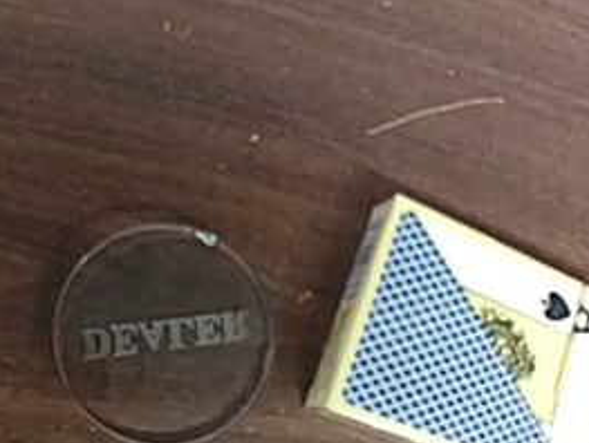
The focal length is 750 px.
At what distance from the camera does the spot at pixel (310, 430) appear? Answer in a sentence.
The camera sees the spot at pixel (310, 430) at a depth of 8.4 inches.
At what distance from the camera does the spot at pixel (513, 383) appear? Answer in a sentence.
The camera sees the spot at pixel (513, 383) at a depth of 8.4 inches.
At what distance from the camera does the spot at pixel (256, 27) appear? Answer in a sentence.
The camera sees the spot at pixel (256, 27) at a depth of 9.3 inches.
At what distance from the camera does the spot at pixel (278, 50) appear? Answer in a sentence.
The camera sees the spot at pixel (278, 50) at a depth of 9.3 inches.
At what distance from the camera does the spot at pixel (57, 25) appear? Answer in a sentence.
The camera sees the spot at pixel (57, 25) at a depth of 8.6 inches.
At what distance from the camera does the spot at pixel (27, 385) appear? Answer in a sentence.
The camera sees the spot at pixel (27, 385) at a depth of 7.6 inches.
